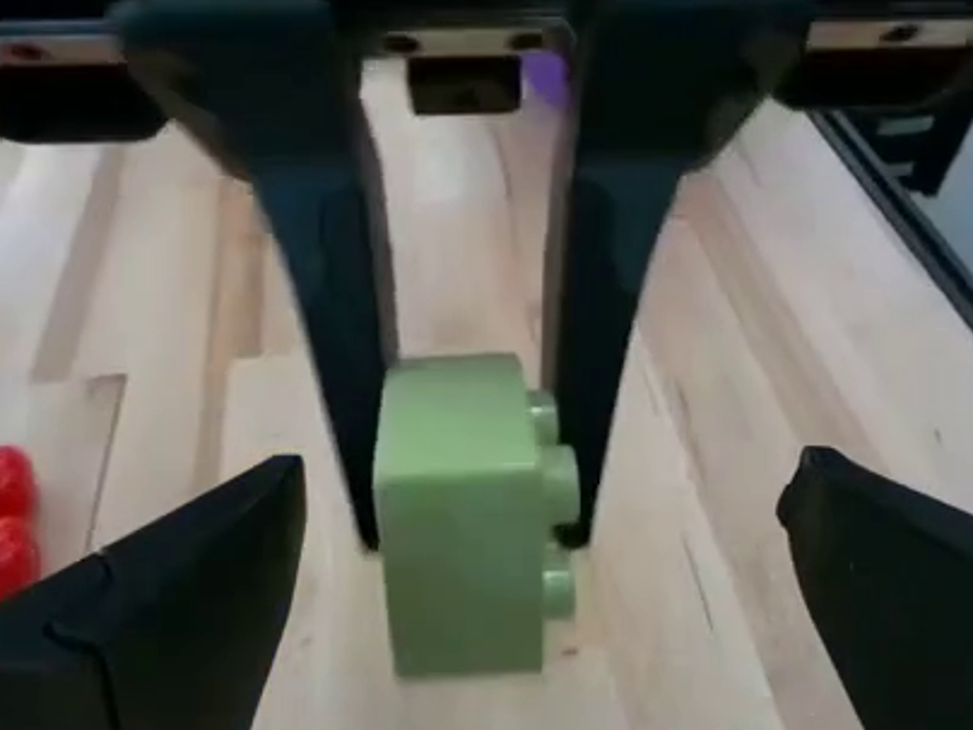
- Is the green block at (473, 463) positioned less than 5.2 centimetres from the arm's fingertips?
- yep
